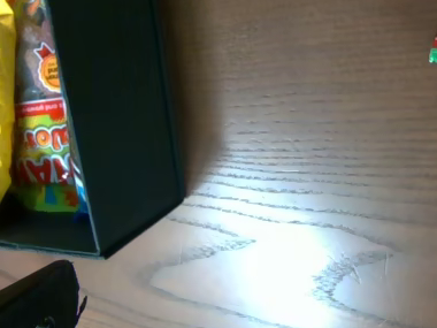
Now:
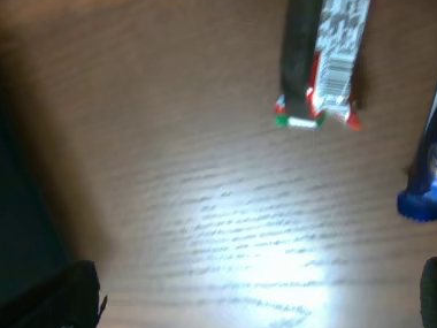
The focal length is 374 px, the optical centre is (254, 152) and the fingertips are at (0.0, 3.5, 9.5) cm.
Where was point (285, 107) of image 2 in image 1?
out of view
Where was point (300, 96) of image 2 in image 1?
out of view
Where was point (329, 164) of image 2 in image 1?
out of view
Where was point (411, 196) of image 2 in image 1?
out of view
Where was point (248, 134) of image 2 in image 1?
[395, 65]
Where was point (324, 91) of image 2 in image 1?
out of view
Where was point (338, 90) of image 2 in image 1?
out of view
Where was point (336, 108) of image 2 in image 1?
out of view
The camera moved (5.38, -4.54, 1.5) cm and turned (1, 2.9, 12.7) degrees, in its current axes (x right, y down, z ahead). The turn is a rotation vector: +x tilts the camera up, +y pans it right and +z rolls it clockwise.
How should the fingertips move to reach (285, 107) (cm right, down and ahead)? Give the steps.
Match in image 1: out of view, so can't triangulate
Depth: about 15.8 cm
Right of the camera = (x - centre x) * depth / focal length = (285 - 254) * 15.8 / 374 = 1.3 cm
Down from the camera = (y - centre y) * depth / focal length = (107 - 152) * 15.8 / 374 = -1.9 cm
Offset = (right, down, depth) - fingertips = (1.3, -1.9, 15.8) - (0.0, 3.5, 9.5) = (1.3, -5.4, 6.3) cm
Between the fingers? no
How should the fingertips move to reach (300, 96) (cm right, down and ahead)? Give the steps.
Match in image 1: out of view, so can't triangulate
Depth: about 14.7 cm
Right of the camera = (x - centre x) * depth / focal length = (300 - 254) * 14.7 / 374 = 1.8 cm
Down from the camera = (y - centre y) * depth / focal length = (96 - 152) * 14.7 / 374 = -2.2 cm
Offset = (right, down, depth) - fingertips = (1.8, -2.2, 14.7) - (0.0, 3.5, 9.5) = (1.8, -5.7, 5.2) cm
Between the fingers? no
